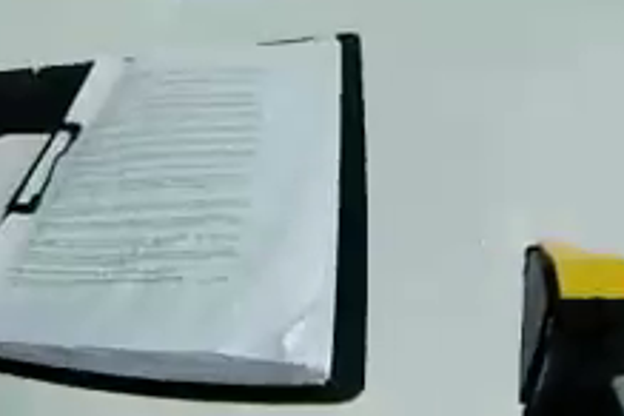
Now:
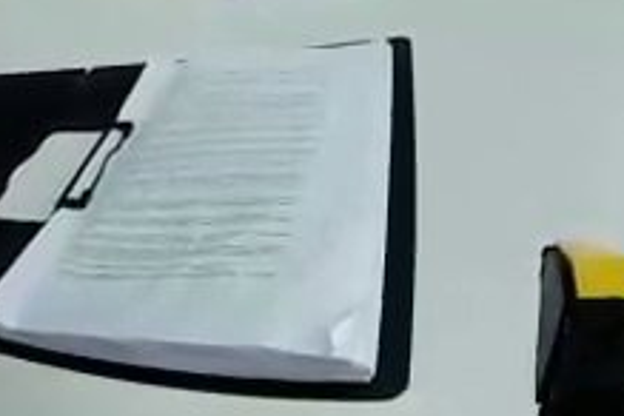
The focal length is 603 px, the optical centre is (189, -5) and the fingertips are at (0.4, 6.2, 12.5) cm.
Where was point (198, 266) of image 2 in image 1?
[149, 270]
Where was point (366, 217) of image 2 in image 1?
[317, 219]
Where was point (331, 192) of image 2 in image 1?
[282, 193]
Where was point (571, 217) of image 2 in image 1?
[530, 214]
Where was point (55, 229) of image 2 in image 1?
[6, 234]
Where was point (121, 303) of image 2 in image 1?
[73, 309]
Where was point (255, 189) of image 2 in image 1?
[205, 191]
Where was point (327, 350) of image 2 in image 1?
[281, 354]
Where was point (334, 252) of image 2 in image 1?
[286, 254]
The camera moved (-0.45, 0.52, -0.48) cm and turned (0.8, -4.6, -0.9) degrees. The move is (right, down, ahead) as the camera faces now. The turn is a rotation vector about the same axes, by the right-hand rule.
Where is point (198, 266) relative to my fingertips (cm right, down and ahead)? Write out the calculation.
In image 1: (149, 270)
Lens distortion: too large to triangulate
Depth by eye ≈ 29.8 cm
Right of the camera ≈ 0.5 cm
Down from the camera ≈ 14.4 cm
From the fingertips = (right, down, depth) - fingertips = (0.5, 14.4, 29.8) - (0.4, 6.2, 12.5) = (0.1, 8.2, 17.3) cm
Is that point where the fingertips would close? no
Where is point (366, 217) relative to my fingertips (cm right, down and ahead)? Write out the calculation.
In image 1: (317, 219)
Lens distortion: too large to triangulate
Depth by eye ≈ 29.9 cm
Right of the camera ≈ 9.5 cm
Down from the camera ≈ 12.0 cm
From the fingertips = (right, down, depth) - fingertips = (9.5, 12.0, 29.9) - (0.4, 6.2, 12.5) = (9.1, 5.8, 17.4) cm
Is that point where the fingertips would close? no
